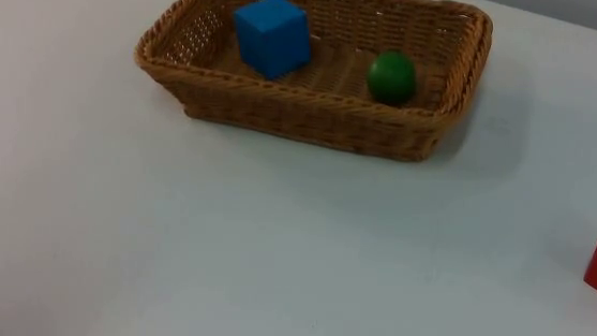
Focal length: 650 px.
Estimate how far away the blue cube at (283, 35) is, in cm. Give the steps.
Real size ≈ 6.8 cm
Edge pixels: (239, 44), (308, 30)
Size in pixels = √((308 − 239)² + (44 − 30)²) = 70 px
Depth = focal length × real size / size in pixels = 650 × 6.8 / 70 = 63.1 cm
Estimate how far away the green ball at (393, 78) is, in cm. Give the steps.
Real size ≈ 4.3 cm
Edge pixels: (367, 78), (415, 78)
Size in pixels = 415 − 367 = 48 px
Depth = focal length × real size / size in pixels = 650 × 4.3 / 48 = 58.2 cm
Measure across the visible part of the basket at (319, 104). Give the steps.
Real size ≈ 30.1 cm
Edge pixels: (144, 34), (474, 89)
Size in pixels = √((474 − 144)² + (89 − 34)²) = 335 px
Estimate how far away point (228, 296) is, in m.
0.481
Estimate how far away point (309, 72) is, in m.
0.645
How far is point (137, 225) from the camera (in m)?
0.531
